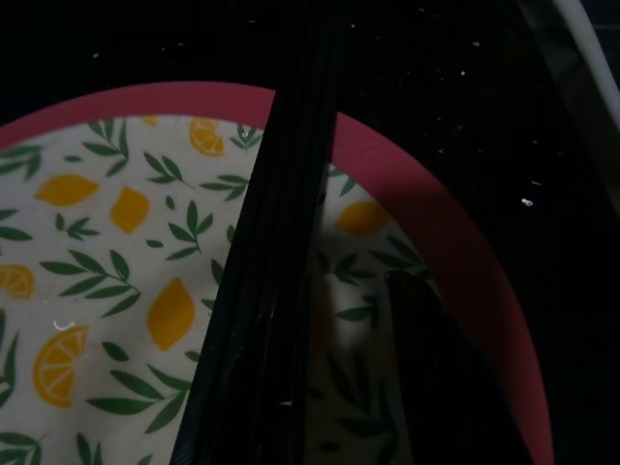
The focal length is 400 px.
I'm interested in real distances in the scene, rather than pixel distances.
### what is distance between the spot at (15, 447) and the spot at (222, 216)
About 0.086 metres, straight-line.

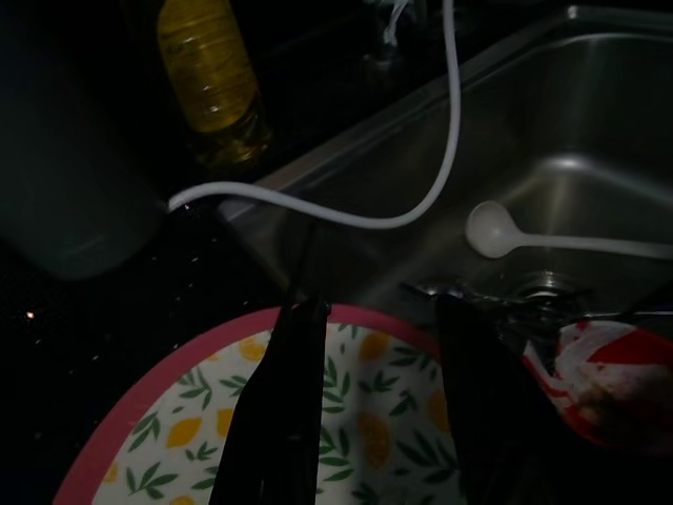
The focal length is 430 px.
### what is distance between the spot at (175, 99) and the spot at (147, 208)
About 0.104 metres, straight-line.

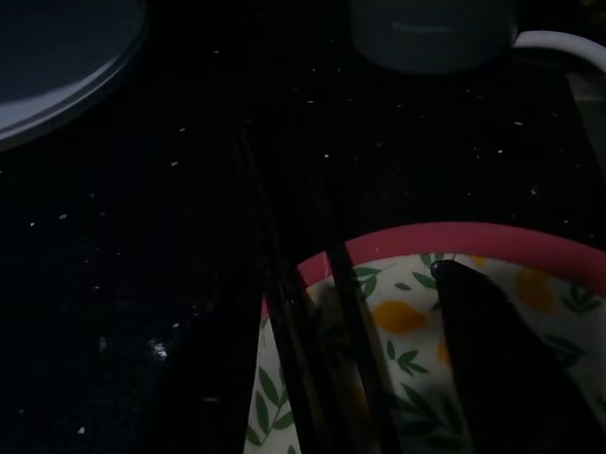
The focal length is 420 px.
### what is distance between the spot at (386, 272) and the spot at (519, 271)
About 0.052 metres, straight-line.

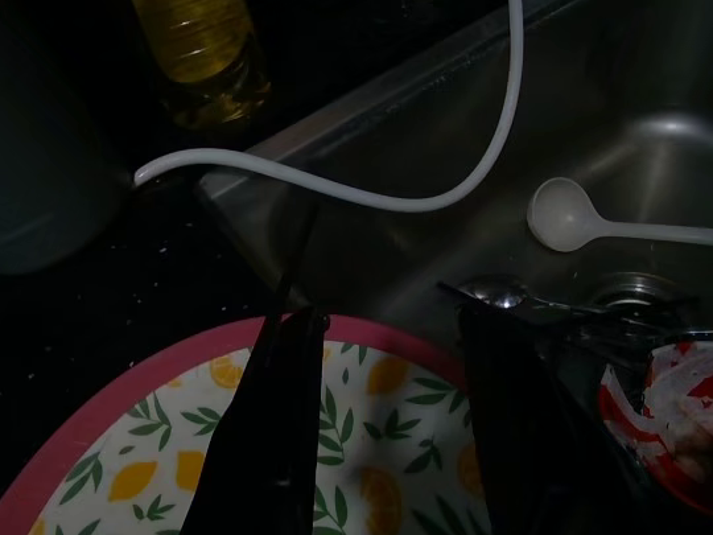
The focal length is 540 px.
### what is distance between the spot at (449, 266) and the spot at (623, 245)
About 0.167 metres, straight-line.

